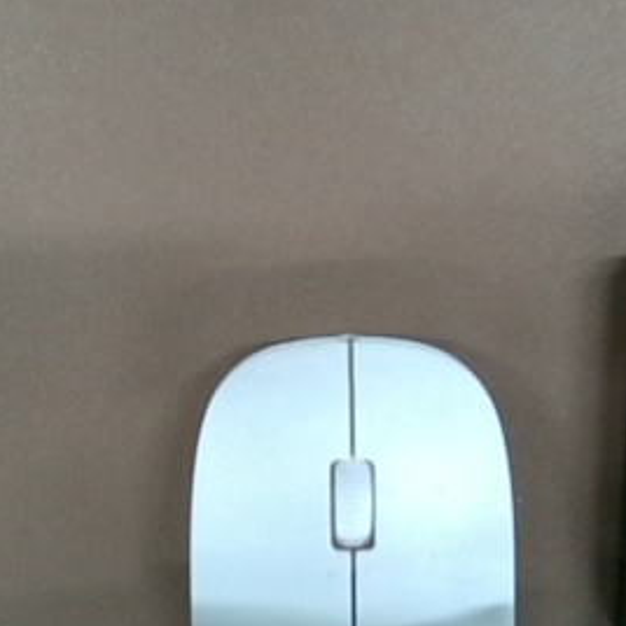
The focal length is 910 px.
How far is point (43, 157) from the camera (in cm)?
16.3
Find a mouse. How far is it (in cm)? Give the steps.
Pixel: (351, 568)
Edge pixels: (192, 607), (512, 607)
Size in pixels = 512 − 192 = 320 px
Physical size ≈ 5.5 cm
Distance from the camera = focal length × physical size / size in pixels = 910 × 5.5 / 320 = 15.6 cm
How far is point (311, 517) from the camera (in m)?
0.153
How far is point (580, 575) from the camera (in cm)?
17.9
